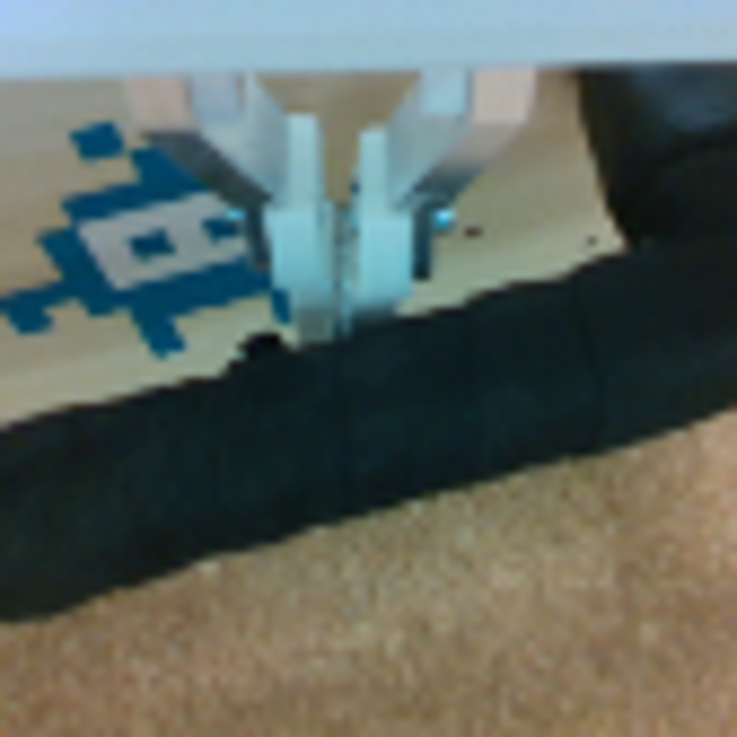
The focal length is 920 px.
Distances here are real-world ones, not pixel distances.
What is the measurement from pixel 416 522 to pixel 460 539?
1.5 cm

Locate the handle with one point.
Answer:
(399, 416)

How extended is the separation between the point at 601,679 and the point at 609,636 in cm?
1.3

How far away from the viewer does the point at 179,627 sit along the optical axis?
11.06 inches

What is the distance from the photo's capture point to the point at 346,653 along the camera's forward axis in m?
0.273

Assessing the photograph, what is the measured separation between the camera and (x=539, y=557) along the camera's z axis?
280mm

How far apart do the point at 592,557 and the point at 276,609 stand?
0.317 feet

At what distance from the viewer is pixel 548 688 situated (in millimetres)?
264

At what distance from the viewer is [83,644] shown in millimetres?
281

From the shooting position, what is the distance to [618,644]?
0.268 metres

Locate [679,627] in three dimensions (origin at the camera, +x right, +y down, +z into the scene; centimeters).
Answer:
(8.7, 7.4, 26.9)

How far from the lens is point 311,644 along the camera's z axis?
0.275 metres

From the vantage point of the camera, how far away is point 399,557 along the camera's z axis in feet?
0.934

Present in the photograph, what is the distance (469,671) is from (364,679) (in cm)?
3.1

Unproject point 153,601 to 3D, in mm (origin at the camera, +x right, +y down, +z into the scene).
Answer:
(-69, 71, 285)
